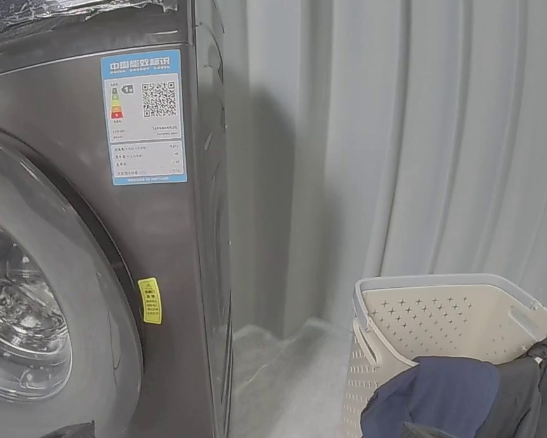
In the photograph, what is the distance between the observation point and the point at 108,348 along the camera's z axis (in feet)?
0.93

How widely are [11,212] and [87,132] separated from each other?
0.325 feet

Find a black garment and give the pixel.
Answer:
(536,397)

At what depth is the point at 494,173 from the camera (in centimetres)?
87.3

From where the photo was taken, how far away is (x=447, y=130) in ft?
2.66

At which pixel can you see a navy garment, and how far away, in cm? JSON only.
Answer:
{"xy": [414, 409], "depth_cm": 39.6}

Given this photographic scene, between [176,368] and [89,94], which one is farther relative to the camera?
[176,368]

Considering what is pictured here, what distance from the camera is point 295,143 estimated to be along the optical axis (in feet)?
2.54

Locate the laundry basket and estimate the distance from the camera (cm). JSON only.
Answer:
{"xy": [455, 308], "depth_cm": 68.2}

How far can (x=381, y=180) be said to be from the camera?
0.84m

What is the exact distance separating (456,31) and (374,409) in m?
0.86

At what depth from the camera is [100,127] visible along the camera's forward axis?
25.6 cm

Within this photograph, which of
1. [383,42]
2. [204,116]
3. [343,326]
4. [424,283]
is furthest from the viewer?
[343,326]

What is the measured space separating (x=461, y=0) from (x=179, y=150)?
2.781 feet

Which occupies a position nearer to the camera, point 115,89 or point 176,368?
point 115,89

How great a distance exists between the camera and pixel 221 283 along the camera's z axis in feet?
1.52

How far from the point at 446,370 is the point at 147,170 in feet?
1.45

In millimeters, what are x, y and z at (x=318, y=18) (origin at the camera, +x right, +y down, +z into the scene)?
(113, -479, 738)

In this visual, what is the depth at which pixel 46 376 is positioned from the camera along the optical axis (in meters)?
0.36

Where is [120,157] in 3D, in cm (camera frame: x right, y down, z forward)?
(-13.0, -5.5, 26.6)
